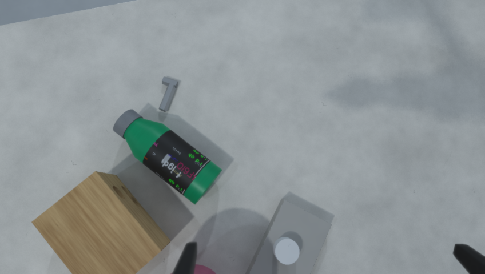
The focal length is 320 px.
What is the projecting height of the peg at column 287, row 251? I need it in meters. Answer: 0.013m
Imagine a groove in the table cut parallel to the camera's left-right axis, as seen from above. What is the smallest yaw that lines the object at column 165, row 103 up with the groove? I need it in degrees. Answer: 72°
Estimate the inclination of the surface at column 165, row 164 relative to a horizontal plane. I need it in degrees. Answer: 24°
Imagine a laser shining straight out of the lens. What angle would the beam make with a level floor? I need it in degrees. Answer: 79°
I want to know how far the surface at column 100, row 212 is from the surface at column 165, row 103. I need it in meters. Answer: 0.135m
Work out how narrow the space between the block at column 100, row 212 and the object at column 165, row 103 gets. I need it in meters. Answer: 0.086m
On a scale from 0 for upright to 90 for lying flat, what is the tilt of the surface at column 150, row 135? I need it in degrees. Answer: 77°
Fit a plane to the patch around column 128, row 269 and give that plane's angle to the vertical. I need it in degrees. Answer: 90°
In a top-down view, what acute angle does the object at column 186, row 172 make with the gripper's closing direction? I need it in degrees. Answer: 37°
